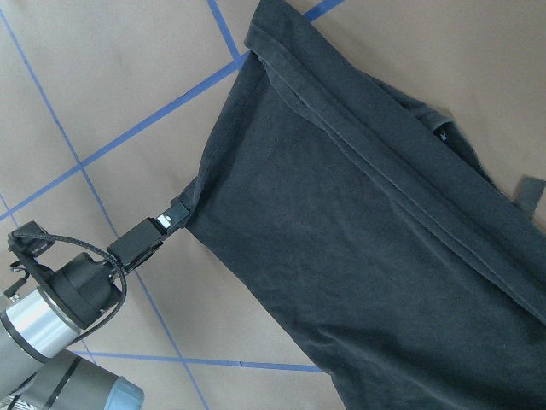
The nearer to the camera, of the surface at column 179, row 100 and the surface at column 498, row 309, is the surface at column 498, row 309.
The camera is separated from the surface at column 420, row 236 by 37.6 centimeters.
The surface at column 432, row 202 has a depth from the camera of 34.7 centimeters.
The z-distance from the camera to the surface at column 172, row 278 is 65.2 centimeters.
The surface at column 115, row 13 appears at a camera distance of 48.9 centimeters.
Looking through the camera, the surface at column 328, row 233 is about 43.5 centimeters away.
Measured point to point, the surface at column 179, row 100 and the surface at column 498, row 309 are 41.1 centimeters apart.
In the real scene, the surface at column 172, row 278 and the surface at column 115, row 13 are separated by 39.7 centimeters, point to point.
